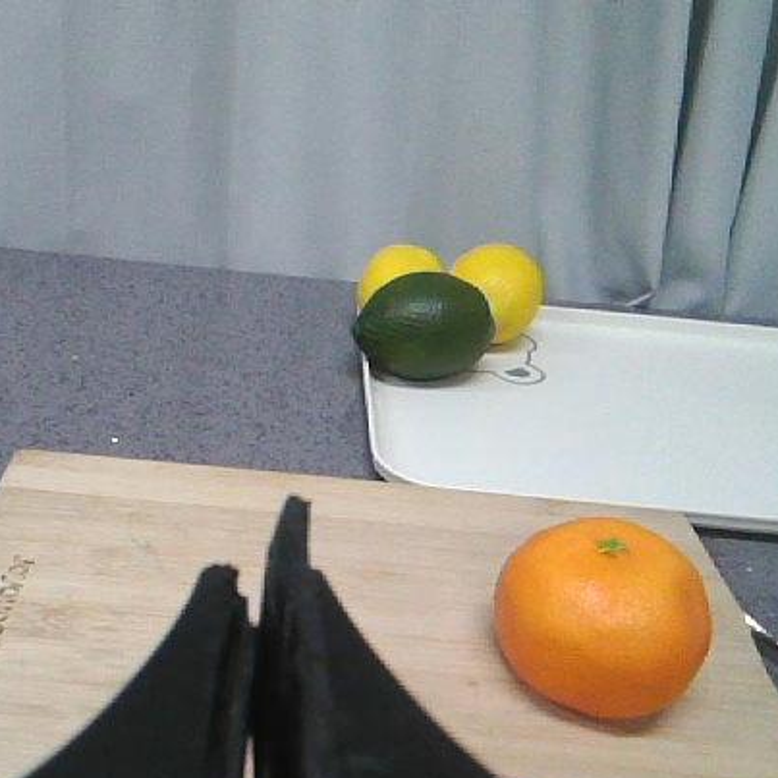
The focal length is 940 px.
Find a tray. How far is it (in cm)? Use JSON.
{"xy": [722, 423], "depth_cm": 58.8}
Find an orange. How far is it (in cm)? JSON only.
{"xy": [603, 616], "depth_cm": 32.1}
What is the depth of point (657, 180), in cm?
70.5
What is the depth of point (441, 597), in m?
0.394
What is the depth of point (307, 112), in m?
0.701
